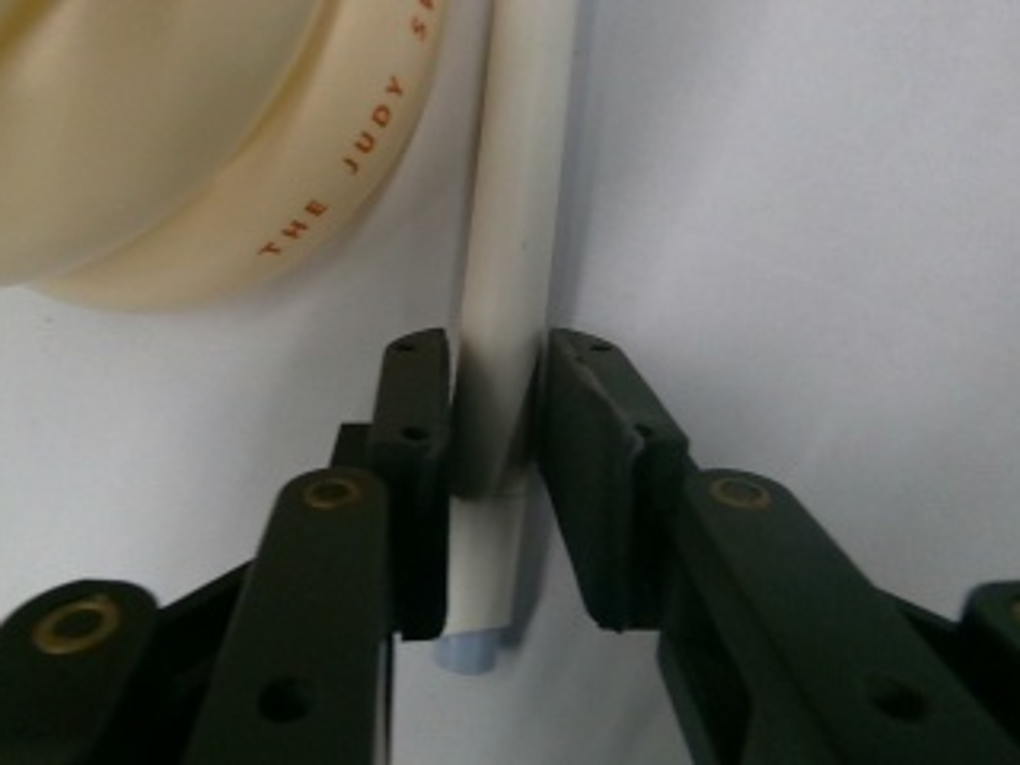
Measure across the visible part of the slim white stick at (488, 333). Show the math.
Real size ≈ 1.2 cm
Edges: (456, 330), (542, 338)
Size in pixels = √((542 − 456)² + (338 − 330)²) = 86 px
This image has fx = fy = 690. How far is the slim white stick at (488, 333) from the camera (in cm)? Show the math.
Distance = focal length × real size / size in pixels = 690 × 1.2 / 86 = 9.6 cm
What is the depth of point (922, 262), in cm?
9.5
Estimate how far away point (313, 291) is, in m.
0.122
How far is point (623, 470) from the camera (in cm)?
6.8
